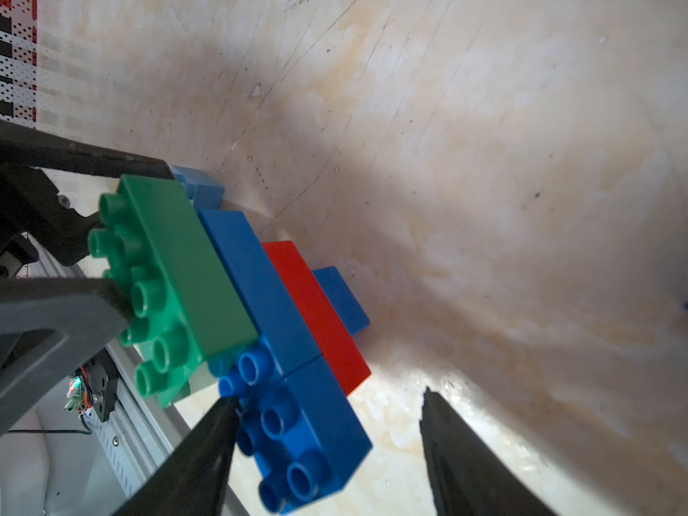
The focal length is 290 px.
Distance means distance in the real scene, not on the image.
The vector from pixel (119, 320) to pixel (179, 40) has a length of 0.213 m.
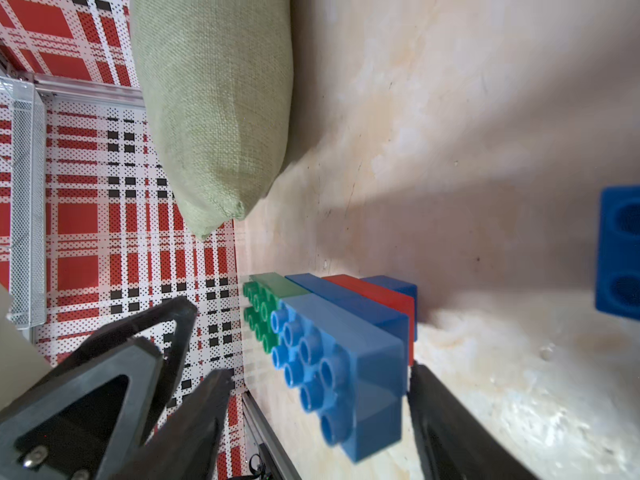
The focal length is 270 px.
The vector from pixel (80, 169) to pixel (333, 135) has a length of 0.735 m.
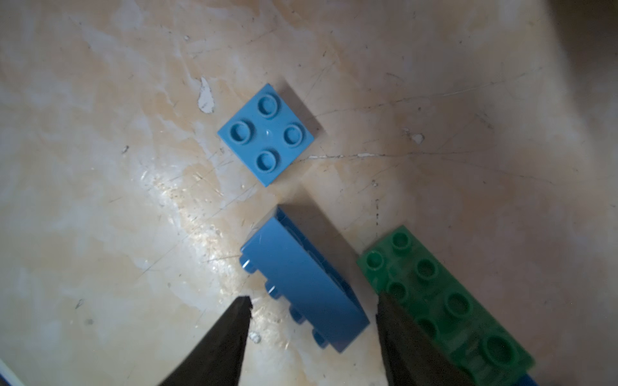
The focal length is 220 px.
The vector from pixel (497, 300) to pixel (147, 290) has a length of 0.212 m.
